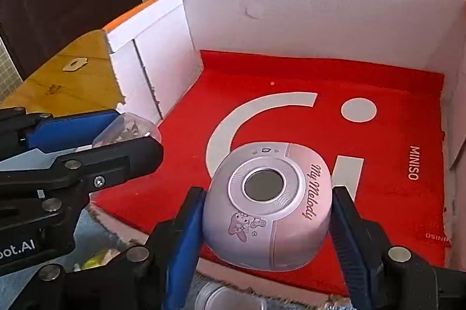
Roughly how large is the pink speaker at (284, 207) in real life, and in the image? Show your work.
Actual size ≈ 4.6 cm
Opposite edges: (205, 199), (330, 212)
Size in the image = √((330 − 205)² + (212 − 199)²) = 126 px
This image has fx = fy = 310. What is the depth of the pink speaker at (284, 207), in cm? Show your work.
Depth = focal length × actual size / size in the image = 310 × 4.6 / 126 = 11.3 cm
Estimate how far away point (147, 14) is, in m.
0.252
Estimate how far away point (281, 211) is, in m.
0.102
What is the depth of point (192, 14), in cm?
30.5
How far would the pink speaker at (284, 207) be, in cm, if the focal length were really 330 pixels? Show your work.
Depth = focal length × actual size / size in the image = 330 × 4.6 / 126 = 12.0 cm
